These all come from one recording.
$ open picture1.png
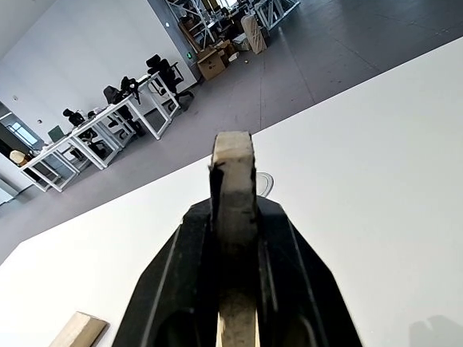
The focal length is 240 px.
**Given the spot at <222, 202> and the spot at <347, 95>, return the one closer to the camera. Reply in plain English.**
Of the two, the spot at <222, 202> and the spot at <347, 95>, the one nearest the camera is the spot at <222, 202>.

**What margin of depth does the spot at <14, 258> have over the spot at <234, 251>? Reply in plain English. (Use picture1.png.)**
Behind the spot at <234, 251>, at a greater camera distance, sits the spot at <14, 258>, by 49.1 centimeters.

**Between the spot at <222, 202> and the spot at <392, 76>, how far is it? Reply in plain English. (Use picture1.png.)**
The segment joining the spot at <392, 76> and the spot at <222, 202> has a length of 34.8 centimeters.

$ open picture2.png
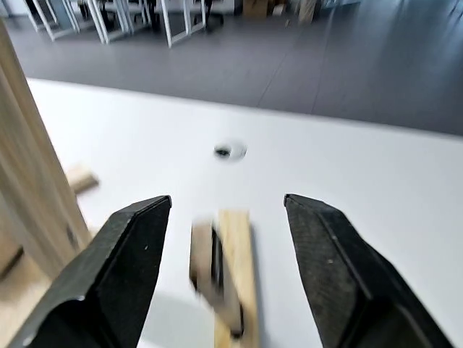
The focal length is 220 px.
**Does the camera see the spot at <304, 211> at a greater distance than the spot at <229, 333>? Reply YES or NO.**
NO

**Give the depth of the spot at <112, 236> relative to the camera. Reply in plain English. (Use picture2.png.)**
The picture puts the spot at <112, 236> at a depth of 6.3 centimeters.

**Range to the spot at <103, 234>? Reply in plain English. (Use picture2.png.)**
The range from the camera to the spot at <103, 234> is 6.5 centimeters.

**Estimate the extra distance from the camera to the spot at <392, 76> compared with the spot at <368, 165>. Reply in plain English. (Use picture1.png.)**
How much farther the spot at <392, 76> is than the spot at <368, 165> from the camera: 8.8 centimeters.

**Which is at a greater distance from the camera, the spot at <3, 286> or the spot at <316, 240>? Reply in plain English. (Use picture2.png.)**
Comparing the spot at <3, 286> with the spot at <316, 240>, the object at greater depth is the spot at <3, 286>.

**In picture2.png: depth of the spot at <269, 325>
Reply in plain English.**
Seen from the camera, the spot at <269, 325> lies at a depth of 20.0 centimeters.

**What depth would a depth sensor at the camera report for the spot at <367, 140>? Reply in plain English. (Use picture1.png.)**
From where the picture was taken, the spot at <367, 140> is about 25.1 centimeters away.

